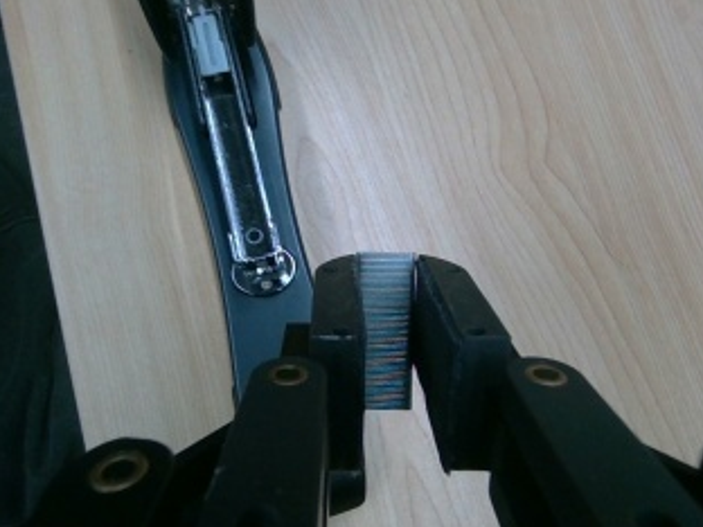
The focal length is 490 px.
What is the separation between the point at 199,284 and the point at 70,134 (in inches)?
3.95

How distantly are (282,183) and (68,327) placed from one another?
0.117 metres

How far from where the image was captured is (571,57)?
27.3cm

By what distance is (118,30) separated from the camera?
0.827ft

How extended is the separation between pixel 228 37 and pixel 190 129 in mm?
46

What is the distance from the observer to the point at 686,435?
23.4 cm

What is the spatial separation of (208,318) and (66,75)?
5.71 inches

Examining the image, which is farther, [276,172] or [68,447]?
[68,447]

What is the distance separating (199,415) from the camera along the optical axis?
0.711ft

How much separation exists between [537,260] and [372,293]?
171mm

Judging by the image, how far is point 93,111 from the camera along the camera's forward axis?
0.242 metres

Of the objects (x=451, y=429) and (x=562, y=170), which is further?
(x=562, y=170)

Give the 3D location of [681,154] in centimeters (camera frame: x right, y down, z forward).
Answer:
(17.9, -5.9, 26.6)

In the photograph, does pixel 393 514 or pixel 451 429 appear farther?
pixel 393 514

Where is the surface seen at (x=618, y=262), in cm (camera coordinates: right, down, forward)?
(13.5, -0.1, 25.0)

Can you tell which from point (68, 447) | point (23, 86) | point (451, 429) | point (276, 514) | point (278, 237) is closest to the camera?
point (276, 514)

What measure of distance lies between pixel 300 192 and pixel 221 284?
6.1 centimetres

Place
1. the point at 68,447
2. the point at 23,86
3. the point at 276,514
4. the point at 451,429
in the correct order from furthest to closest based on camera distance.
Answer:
1. the point at 68,447
2. the point at 23,86
3. the point at 451,429
4. the point at 276,514

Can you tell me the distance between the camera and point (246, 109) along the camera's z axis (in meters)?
0.213

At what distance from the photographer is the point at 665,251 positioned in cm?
25.3

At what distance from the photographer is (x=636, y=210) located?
25.7 centimetres

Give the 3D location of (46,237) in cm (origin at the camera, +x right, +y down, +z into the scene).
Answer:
(-14.3, -1.2, 22.7)

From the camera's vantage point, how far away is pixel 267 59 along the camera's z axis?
0.795ft
